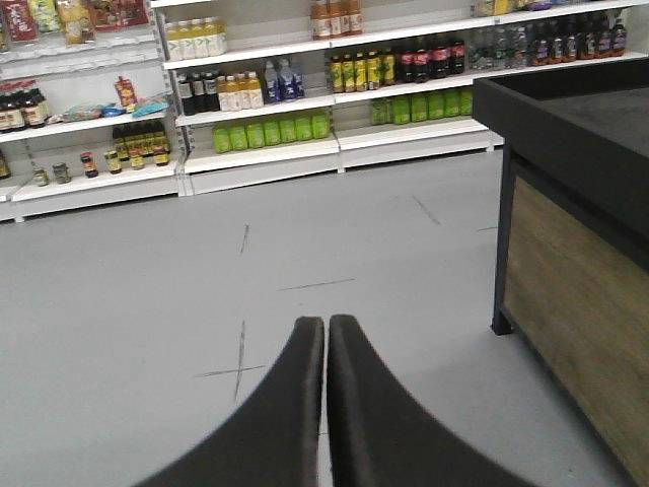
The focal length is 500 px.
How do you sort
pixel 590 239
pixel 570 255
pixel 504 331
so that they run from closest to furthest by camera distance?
pixel 590 239
pixel 570 255
pixel 504 331

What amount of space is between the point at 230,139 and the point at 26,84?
3.872ft

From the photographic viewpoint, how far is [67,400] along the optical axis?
1.495 m

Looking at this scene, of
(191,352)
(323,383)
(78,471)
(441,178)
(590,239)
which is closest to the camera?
(323,383)

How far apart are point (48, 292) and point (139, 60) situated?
1548 millimetres

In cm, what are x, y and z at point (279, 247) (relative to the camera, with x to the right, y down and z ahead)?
(-18.8, 8.0, 222.0)

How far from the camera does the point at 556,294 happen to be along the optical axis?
1.139 meters

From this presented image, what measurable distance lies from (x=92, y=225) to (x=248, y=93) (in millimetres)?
1109

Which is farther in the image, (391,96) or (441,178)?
(391,96)

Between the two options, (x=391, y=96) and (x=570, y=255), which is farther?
(x=391, y=96)

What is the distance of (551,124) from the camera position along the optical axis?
3.050 feet

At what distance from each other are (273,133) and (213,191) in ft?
1.657

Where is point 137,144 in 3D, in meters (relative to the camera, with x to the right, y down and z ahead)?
(-1.104, -0.508, 3.024)

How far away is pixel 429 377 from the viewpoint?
55.15 inches

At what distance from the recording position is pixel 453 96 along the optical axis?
308.6cm

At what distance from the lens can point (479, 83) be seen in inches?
47.96

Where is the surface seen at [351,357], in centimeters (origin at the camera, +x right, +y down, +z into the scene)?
(0.6, 2.4, 9.5)

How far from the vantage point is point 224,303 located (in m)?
1.864

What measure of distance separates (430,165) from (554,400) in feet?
5.952

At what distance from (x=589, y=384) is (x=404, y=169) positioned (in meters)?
1.964

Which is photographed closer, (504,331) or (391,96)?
(504,331)

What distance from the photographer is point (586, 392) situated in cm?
106.6

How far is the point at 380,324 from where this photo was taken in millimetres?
1643
